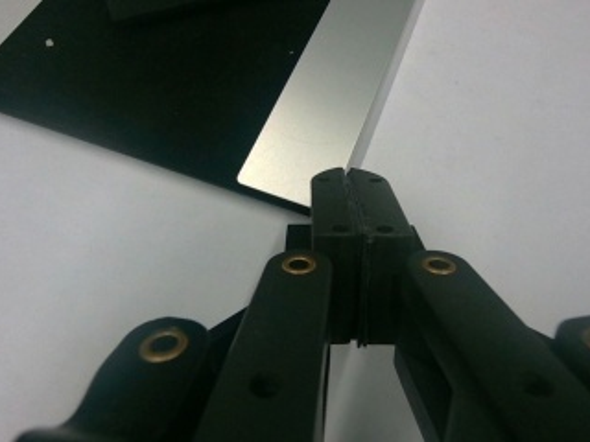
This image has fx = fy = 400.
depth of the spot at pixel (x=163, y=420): 0.048 m
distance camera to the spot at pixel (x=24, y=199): 0.127 m
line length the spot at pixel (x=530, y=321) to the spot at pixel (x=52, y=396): 0.124 m
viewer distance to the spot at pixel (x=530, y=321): 0.102 m
